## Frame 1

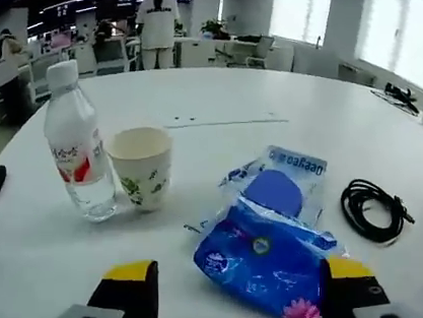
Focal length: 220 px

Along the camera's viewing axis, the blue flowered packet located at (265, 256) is 0.17 metres out.
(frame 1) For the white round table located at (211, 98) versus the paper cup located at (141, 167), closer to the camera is the paper cup.
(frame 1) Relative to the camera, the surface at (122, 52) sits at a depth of 2.08 metres.
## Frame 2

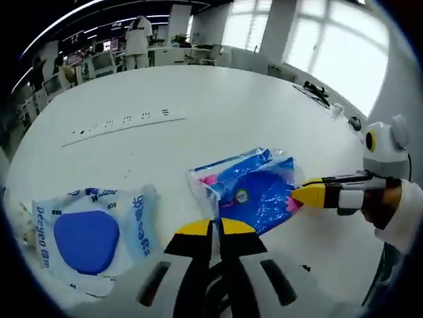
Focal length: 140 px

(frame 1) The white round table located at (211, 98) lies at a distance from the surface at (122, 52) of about 2.12 metres.
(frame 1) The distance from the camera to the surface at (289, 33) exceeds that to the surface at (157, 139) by 3.17 metres.
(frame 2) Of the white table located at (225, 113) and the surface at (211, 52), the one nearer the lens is the white table located at (225, 113).
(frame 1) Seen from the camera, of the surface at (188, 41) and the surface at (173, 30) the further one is the surface at (188, 41).
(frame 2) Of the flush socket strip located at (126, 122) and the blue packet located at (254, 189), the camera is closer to the blue packet.
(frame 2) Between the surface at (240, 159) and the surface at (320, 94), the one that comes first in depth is the surface at (240, 159).
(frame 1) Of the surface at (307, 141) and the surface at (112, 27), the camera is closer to the surface at (307, 141).
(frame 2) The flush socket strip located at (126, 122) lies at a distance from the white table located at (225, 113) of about 0.22 metres.
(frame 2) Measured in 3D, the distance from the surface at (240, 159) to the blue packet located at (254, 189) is 0.06 metres.
